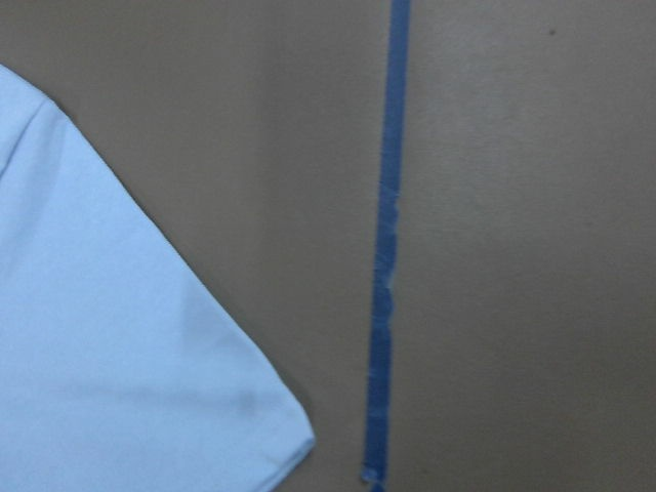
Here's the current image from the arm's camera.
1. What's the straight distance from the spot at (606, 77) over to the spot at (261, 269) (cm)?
about 19 cm
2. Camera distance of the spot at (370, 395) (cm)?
about 21 cm
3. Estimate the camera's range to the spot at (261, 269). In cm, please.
about 23 cm
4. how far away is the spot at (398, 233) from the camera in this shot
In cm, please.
about 22 cm
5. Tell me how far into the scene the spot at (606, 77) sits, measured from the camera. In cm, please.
about 23 cm
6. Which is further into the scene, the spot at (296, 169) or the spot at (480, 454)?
the spot at (296, 169)
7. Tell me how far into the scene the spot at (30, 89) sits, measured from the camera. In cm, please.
about 27 cm
